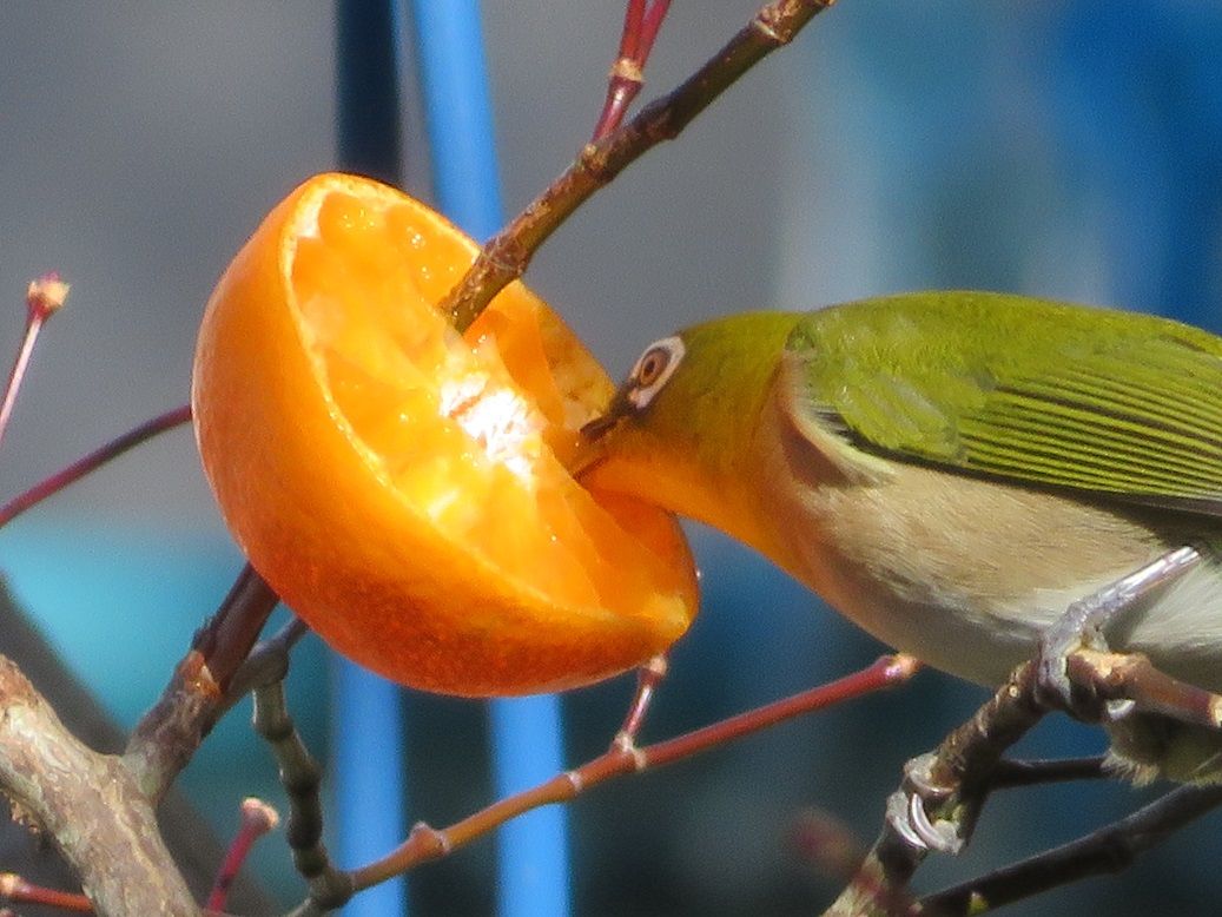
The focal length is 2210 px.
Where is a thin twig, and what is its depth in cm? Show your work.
Position in the image: (631, 763)
Endpoints: (352, 876), (915, 660)
Size in pixels = sqrt((915 - 352)^2 + (876 - 660)^2) = 603 px
Actual size ≈ 5.7 cm
Depth = focal length * actual size / size in pixels = 2210 * 5.7 / 603 = 20.9 cm
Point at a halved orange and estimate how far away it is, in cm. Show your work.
Position in the image: (423, 456)
Endpoints: (246, 243), (602, 677)
Size in pixels = sqrt((602 - 246)^2 + (677 - 243)^2) = 561 px
Actual size ≈ 4.7 cm
Depth = focal length * actual size / size in pixels = 2210 * 4.7 / 561 = 18.5 cm
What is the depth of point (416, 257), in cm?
20.1
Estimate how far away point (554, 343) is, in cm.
21.4
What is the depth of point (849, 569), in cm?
22.4
